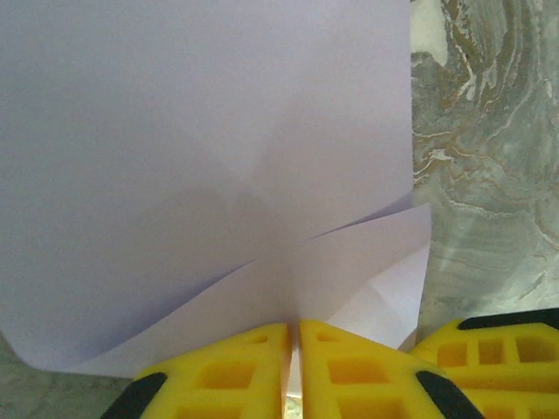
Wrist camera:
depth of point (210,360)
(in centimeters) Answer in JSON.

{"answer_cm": 6.9}

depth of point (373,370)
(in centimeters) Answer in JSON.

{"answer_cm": 6.8}

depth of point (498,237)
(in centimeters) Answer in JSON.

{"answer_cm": 14.1}

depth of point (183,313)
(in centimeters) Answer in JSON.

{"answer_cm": 7.5}

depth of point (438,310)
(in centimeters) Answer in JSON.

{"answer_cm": 13.1}

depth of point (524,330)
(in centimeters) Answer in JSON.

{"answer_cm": 10.7}

